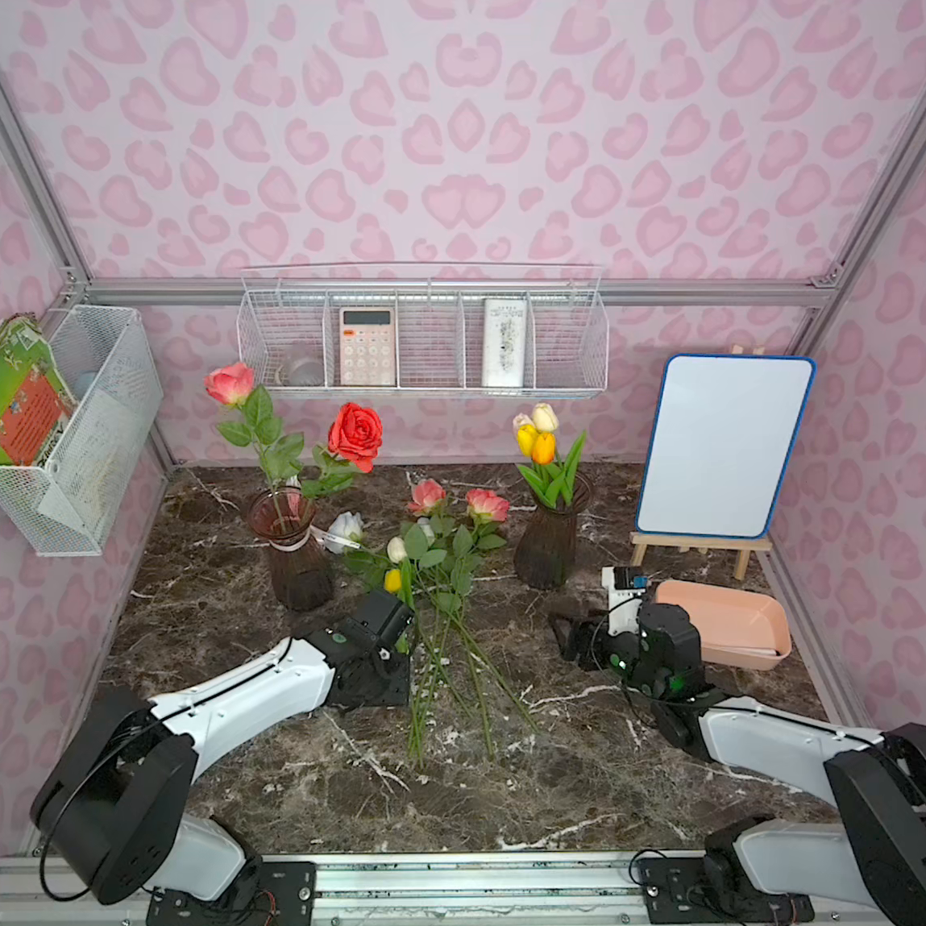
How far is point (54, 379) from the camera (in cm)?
80.5
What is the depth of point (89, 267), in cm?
94.8
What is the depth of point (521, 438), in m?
0.840
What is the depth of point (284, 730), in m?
0.887
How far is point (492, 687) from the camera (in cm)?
92.6
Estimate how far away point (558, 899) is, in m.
0.756
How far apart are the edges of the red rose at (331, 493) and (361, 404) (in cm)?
15.9
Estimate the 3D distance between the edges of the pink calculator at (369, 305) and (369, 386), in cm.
13.0
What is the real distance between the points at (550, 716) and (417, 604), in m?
0.275
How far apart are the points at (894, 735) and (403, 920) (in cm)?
57.3
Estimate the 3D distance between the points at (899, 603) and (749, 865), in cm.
50.3
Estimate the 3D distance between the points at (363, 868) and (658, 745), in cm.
44.1
